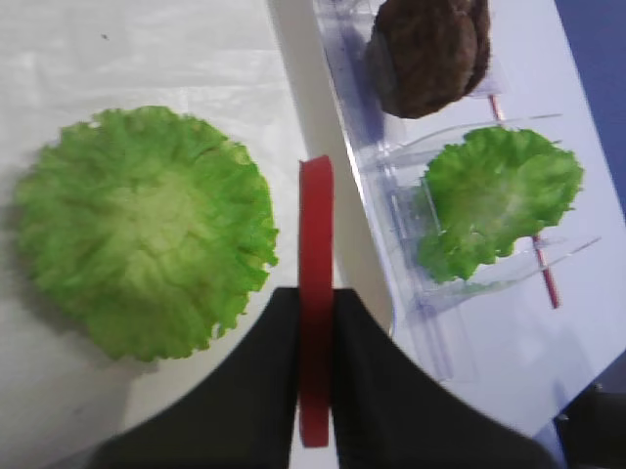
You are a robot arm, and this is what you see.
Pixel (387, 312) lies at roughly 28.8cm from the camera.
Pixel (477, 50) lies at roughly 29.3cm from the camera.
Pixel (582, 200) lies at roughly 51.4cm from the camera.
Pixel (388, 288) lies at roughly 28.9cm from the camera.
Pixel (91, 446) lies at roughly 20.2cm from the camera.
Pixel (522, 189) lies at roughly 31.1cm from the camera.
